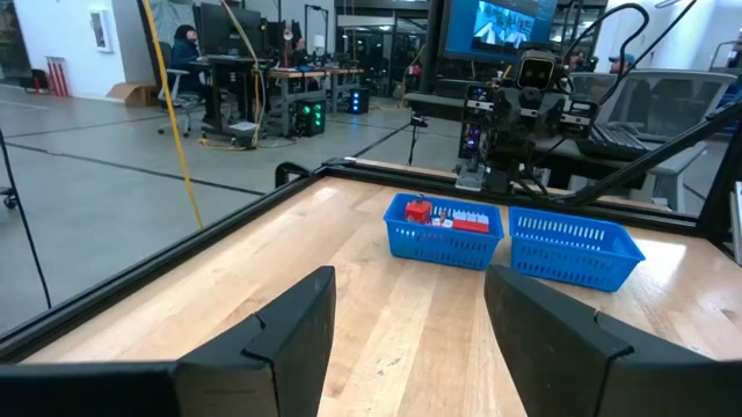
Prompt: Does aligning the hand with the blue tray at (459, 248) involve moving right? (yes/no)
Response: Yes

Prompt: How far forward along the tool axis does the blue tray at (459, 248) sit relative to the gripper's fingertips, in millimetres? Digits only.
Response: 337

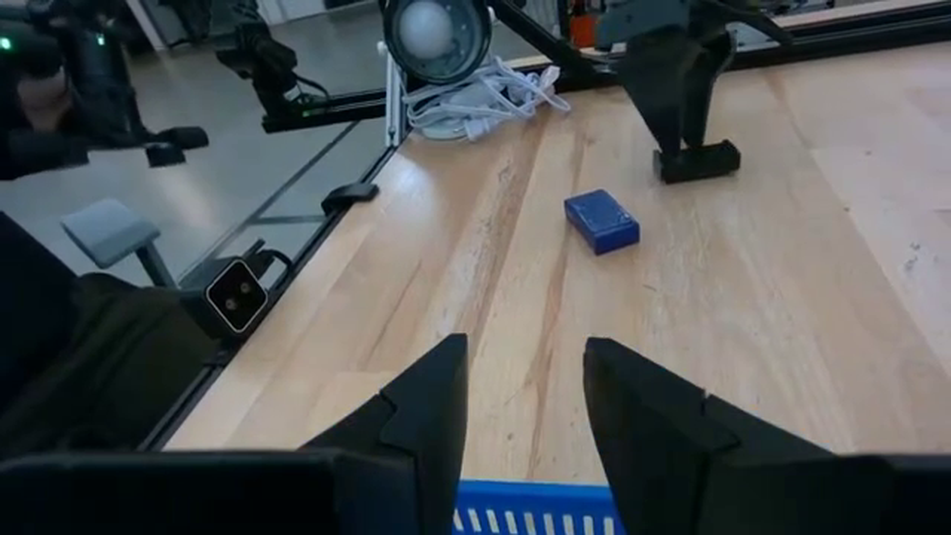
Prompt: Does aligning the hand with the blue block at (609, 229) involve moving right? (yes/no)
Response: Yes

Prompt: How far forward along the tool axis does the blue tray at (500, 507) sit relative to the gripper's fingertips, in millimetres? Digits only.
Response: 29

